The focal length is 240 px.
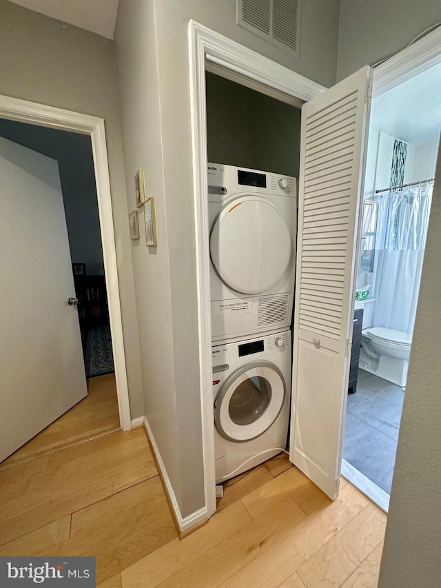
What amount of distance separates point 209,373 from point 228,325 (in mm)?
262

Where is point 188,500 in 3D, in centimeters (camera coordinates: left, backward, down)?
(15, -111, 96)

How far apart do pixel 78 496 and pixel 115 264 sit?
1.35 meters

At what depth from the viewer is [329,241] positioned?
1124mm

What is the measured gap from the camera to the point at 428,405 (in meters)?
0.43

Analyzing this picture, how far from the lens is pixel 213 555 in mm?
1050

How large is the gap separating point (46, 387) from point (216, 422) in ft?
4.59

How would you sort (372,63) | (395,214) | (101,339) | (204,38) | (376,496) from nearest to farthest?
1. (204,38)
2. (372,63)
3. (376,496)
4. (395,214)
5. (101,339)

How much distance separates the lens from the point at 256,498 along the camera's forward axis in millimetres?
1297

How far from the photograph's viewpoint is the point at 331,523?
1.17 meters

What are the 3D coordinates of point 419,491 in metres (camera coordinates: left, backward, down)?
(-0.38, -0.46, 0.38)

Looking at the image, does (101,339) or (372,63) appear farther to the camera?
(101,339)

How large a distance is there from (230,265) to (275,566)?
51.5 inches

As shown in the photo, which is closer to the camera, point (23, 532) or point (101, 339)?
point (23, 532)

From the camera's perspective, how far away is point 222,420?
1.23m

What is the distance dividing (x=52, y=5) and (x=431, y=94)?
2.49 m

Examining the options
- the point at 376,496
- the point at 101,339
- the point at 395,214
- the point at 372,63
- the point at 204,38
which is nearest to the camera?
the point at 204,38

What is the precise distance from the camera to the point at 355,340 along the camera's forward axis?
206 centimetres

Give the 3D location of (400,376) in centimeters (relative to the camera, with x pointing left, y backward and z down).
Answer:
(-179, -237, 82)

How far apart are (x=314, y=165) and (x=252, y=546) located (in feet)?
5.92

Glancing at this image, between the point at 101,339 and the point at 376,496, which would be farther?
the point at 101,339

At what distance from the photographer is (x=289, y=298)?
4.54 ft

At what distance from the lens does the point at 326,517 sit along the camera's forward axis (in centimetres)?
119
